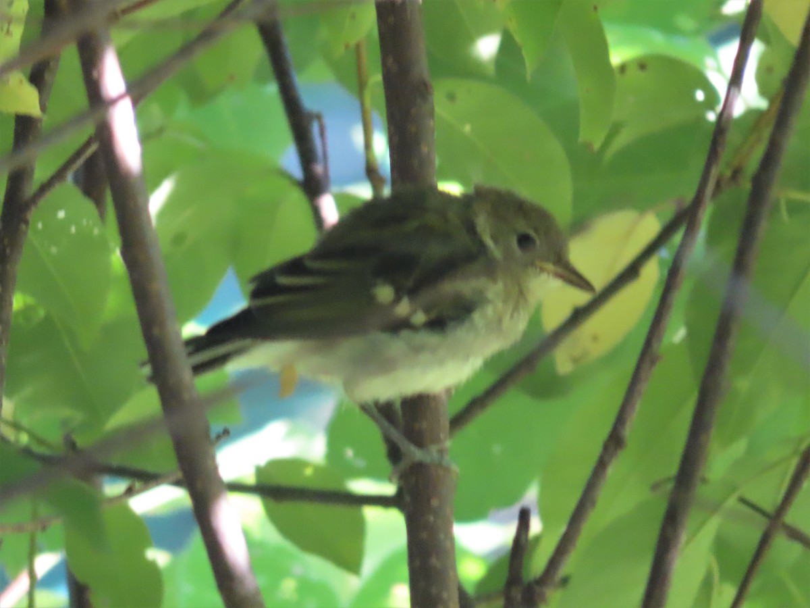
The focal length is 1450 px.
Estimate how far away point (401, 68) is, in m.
0.291
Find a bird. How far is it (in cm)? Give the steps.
Pixel: (398, 296)
Opposite edges: (191, 361), (567, 244)
Size in pixels = sqrt((567 - 191)**2 + (361 - 244)**2) = 394 px
True size ~ 8.6 cm
Depth = focal length * true size / size in pixels = 1450 * 8.6 / 394 = 31.6 cm
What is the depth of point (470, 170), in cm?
31.0
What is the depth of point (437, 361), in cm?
30.7
